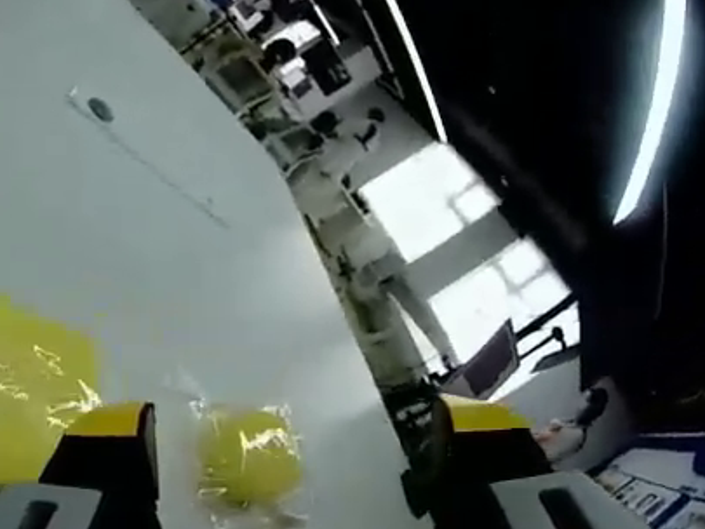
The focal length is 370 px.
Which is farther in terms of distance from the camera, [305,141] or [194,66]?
[305,141]

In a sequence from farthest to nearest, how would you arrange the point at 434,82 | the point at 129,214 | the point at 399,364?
the point at 434,82 → the point at 399,364 → the point at 129,214

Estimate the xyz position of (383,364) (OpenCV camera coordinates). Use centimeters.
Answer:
(21.2, 64.1, 231.2)

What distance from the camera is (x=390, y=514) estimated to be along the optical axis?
0.469 m

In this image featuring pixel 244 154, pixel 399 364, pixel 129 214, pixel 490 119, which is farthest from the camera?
pixel 490 119

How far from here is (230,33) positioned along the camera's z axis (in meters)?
2.466

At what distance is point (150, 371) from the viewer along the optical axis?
233 millimetres

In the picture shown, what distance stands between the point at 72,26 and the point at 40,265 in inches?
16.22

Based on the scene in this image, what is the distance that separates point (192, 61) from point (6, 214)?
2.943 m

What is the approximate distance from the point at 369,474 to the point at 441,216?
5158mm

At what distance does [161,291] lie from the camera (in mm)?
296

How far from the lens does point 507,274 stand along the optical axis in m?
4.847

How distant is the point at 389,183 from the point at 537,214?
2.418m

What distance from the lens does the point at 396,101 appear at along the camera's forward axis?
20.911 ft

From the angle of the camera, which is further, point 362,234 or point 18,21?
point 362,234

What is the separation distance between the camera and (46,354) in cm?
12.0

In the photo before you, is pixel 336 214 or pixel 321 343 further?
pixel 336 214

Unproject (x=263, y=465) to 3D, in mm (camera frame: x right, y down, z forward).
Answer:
(-59, 148, 235)

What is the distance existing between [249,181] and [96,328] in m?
0.602

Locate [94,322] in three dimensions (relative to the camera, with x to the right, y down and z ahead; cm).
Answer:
(-17.2, 4.4, 20.4)

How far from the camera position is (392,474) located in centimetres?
57.6

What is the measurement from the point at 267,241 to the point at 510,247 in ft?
16.184

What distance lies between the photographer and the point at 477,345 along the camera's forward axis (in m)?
4.629
